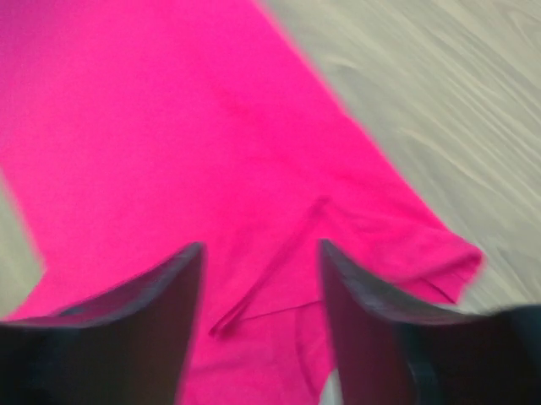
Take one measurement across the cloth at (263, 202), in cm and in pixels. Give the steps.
Real span ≈ 43.3 cm
Endpoints: (15, 202), (421, 202)
Span in pixels = 421 - 15 = 406 px
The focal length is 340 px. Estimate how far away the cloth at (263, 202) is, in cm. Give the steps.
Depth = focal length × real span / span in pixels = 340 × 43.3 / 406 = 36.3 cm
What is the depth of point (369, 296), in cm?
8.4
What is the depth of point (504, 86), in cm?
32.5
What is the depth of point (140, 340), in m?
0.079
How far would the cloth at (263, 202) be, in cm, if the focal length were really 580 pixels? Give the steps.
Depth = focal length × real span / span in pixels = 580 × 43.3 / 406 = 61.9 cm
